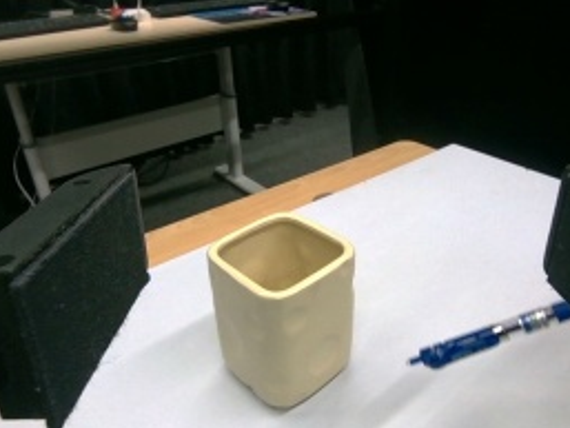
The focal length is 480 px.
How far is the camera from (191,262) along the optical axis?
505 millimetres

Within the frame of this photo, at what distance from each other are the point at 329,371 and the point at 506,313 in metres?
0.18

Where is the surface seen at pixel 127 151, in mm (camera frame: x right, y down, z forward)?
(-590, -234, 1851)

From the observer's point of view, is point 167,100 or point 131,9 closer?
point 131,9

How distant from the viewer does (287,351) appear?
306 mm

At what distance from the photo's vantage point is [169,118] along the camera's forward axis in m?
1.90

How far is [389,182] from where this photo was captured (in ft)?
2.11

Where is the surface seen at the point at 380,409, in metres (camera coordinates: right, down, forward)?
(0.068, 0.139, 0.339)

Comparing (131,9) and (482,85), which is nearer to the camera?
(482,85)

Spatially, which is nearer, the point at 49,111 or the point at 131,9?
the point at 131,9

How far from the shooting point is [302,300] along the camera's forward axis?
11.57 inches

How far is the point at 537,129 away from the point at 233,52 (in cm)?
165.9

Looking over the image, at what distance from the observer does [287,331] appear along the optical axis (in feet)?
0.98

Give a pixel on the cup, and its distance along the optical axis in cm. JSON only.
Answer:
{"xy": [282, 304], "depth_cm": 28.7}

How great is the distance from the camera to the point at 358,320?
16.48 inches

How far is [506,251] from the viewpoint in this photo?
0.49m

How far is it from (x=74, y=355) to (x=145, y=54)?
1.23 metres

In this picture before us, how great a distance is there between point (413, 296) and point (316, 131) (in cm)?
225.3
